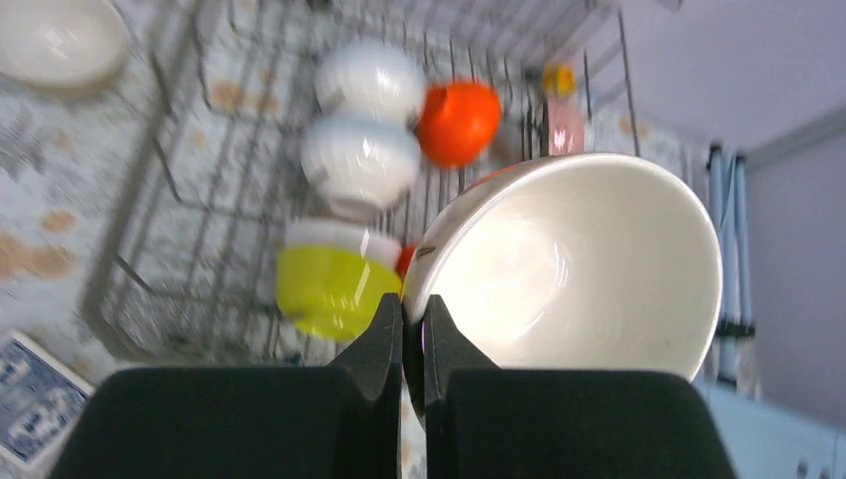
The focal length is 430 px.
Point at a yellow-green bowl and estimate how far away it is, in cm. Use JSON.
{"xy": [333, 284], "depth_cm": 33.4}
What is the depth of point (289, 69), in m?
0.53
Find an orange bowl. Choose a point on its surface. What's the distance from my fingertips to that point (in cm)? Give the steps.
Where the fingertips would meet: pixel (418, 298), depth ≈ 14.9 cm
Orange bowl: pixel (459, 119), depth ≈ 47.3 cm
Forward = object depth - fingertip depth = 47.3 - 14.9 = 32.4 cm
Right of the fingertips ≈ 4.0 cm
Down from the fingertips ≈ -15.6 cm
Straight-line distance = √(forward² + right² + down²) = √(32.4² + 4.0² + (-15.6)²) = 36.2 cm
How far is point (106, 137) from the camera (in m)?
0.43
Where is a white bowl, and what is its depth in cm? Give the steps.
Location: (371, 80)
Edge pixels: (317, 72), (426, 89)
Apparent size = √((426 - 317)² + (89 - 72)²) = 110 px
Physical size ≈ 11.0 cm
Distance from the camera = focal length × physical size / apparent size = 430 × 11.0 / 110 = 43.0 cm
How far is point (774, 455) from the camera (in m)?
0.56
